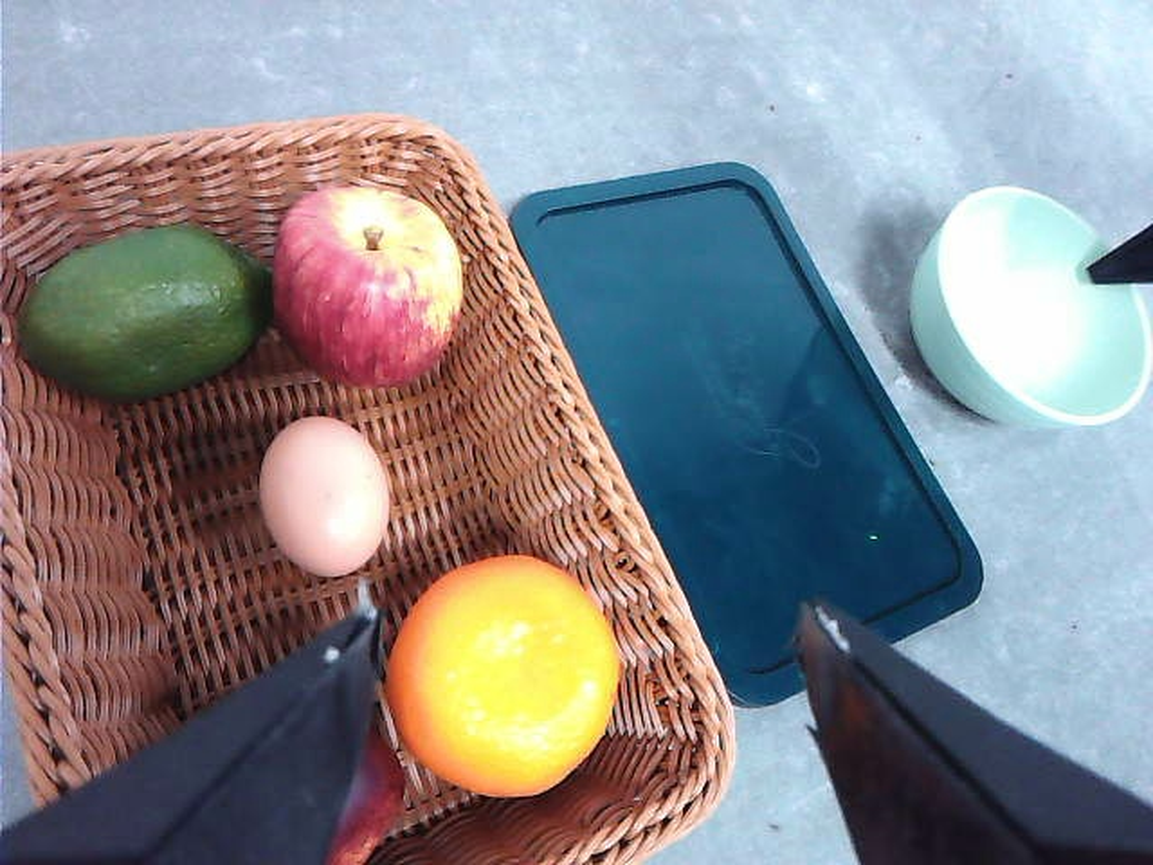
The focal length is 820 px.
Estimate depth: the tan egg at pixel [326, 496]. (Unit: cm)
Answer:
Roughly 28.5 cm.
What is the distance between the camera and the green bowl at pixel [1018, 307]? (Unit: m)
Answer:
Roughly 0.501 m.
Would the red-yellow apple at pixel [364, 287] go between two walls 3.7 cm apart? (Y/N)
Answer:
N.
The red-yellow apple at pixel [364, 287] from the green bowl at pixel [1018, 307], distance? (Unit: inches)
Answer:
Roughly 15.7 in.
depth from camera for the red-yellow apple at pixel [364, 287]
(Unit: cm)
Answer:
Roughly 28.9 cm.
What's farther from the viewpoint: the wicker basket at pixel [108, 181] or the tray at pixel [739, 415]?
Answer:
The tray.
